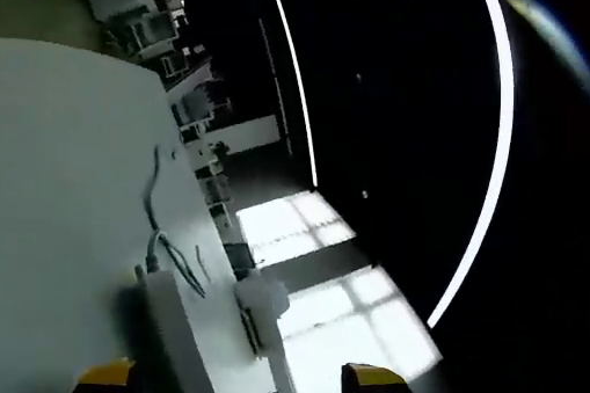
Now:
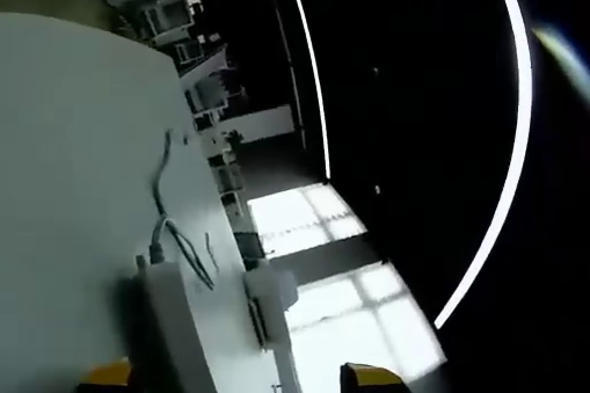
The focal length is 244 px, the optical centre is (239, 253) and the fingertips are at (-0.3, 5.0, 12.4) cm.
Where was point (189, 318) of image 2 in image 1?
[186, 326]
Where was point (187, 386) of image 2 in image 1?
[187, 391]
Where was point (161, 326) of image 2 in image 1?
[161, 331]
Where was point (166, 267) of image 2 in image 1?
[161, 275]
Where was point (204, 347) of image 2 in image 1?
[202, 353]
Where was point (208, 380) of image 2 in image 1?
[207, 386]
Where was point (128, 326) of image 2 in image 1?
[129, 333]
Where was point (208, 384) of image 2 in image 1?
[207, 389]
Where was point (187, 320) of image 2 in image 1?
[184, 327]
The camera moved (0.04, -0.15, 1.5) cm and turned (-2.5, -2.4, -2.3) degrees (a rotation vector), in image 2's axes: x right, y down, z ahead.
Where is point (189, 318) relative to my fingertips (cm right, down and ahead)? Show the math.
Same point in image 1: (186, 326)
Lens distortion: small
Corrected for the turn = (186, 326) rotated by (2.5, 2.4, 2.3) degrees = (195, 312)
Parallax in x = 195 - 189 = 6 px, too small to triangulate
Depth ~ 15.3 cm
Right of the camera ~ -3.3 cm
Down from the camera ~ 4.3 cm
Offset = (right, down, depth) - fingertips = (-3.3, 4.3, 15.3) - (-0.3, 5.0, 12.4) = (-3.0, -0.7, 2.9) cm
Would closing now pinch that exact spot? no
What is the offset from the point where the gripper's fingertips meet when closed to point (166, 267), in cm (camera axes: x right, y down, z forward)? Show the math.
Same point in image 1: (161, 275)
Lens distortion: small
Corrected for the turn = (161, 275) rotated by (2.5, 2.4, 2.3) degrees = (172, 261)
Parallax in x = 172 - 166 = 6 px, too small to triangulate
Depth ~ 15.5 cm
Right of the camera ~ -4.8 cm
Down from the camera ~ 0.9 cm
Offset = (right, down, depth) - fingertips = (-4.8, 0.9, 15.5) - (-0.3, 5.0, 12.4) = (-4.5, -4.1, 3.1) cm
Would closing now pinch that exact spot? no
